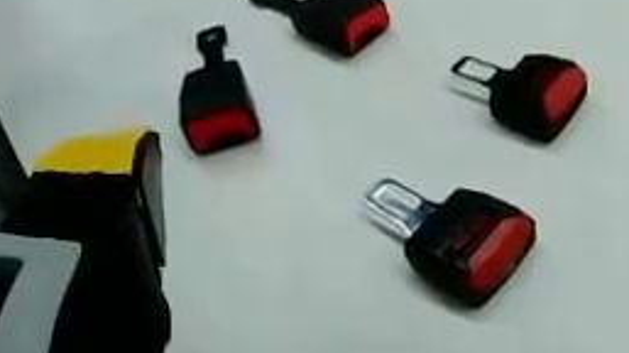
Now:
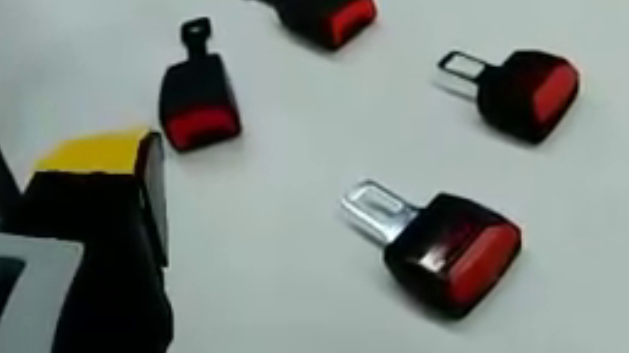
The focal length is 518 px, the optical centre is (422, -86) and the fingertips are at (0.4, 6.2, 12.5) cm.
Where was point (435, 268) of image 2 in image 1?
[454, 258]
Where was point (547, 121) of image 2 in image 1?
[556, 121]
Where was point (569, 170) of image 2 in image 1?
[578, 168]
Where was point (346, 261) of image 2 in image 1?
[366, 255]
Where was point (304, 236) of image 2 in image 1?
[324, 232]
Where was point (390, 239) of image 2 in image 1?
[409, 233]
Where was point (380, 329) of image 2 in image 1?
[398, 321]
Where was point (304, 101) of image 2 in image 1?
[321, 105]
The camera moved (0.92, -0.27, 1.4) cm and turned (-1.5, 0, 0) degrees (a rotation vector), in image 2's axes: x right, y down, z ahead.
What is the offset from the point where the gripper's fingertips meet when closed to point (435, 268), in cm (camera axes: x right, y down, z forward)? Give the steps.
Match in image 1: (454, 258)
Lens distortion: too large to triangulate
Depth ≈ 18.2 cm
Right of the camera ≈ 0.6 cm
Down from the camera ≈ 15.0 cm
Offset = (right, down, depth) − fingertips = (0.6, 15.0, 18.2) − (0.4, 6.2, 12.5) = (0.2, 8.8, 5.7) cm
Would closing now pinch that exact spot? no
